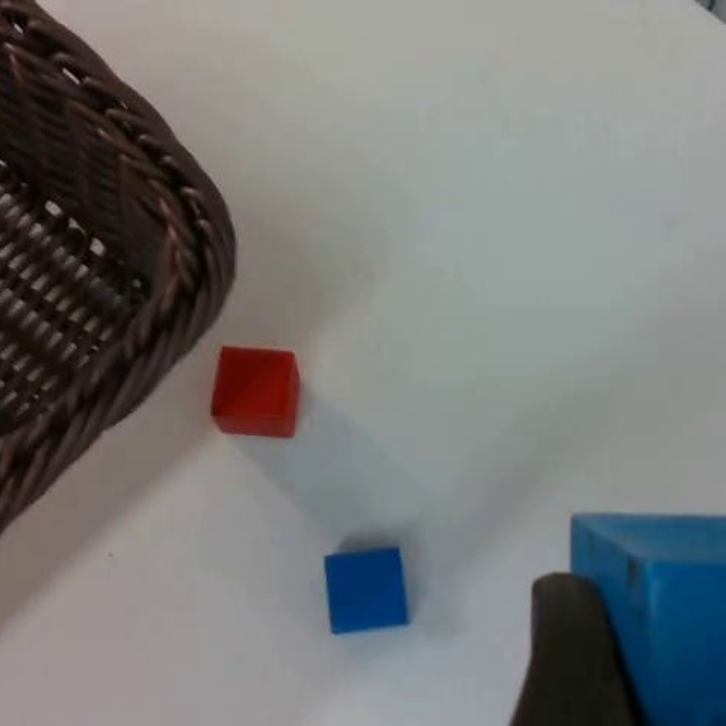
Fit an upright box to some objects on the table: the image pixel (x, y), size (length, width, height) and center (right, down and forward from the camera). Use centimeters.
1. red cube: [256, 390]; [3.2, 3.2, 2.8]; [-4.1, 1.5, 38.1] cm

